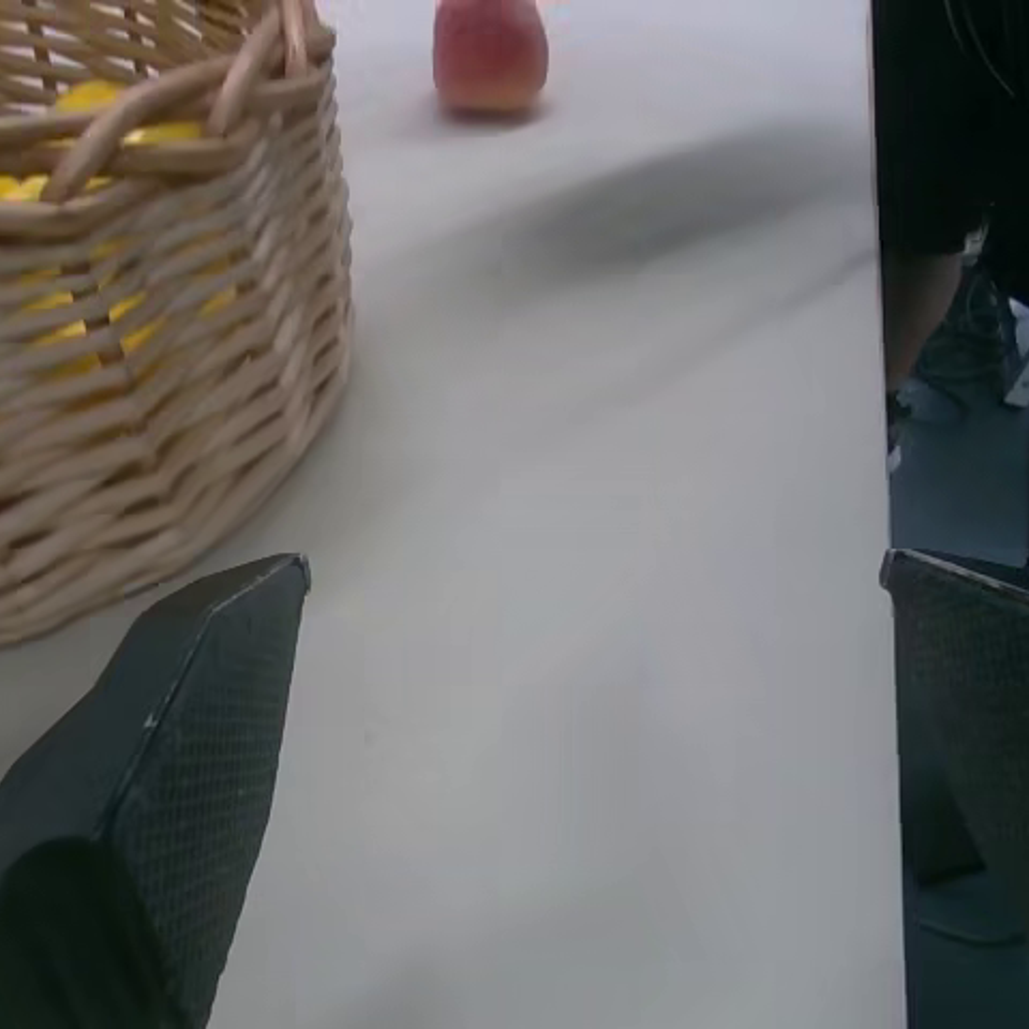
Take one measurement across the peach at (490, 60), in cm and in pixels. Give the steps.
Real size: about 5.3 cm
Opposite edges: (434, 60), (547, 60)
Size in the image = 547 - 434 = 113 px
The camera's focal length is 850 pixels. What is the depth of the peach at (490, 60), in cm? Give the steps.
Depth = focal length * real size / size in the image = 850 * 5.3 / 113 = 39.9 cm
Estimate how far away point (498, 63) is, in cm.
39.3
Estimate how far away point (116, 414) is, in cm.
15.9
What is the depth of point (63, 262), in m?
0.14
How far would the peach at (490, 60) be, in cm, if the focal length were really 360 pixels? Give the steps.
Depth = focal length * real size / size in the image = 360 * 5.3 / 113 = 16.9 cm
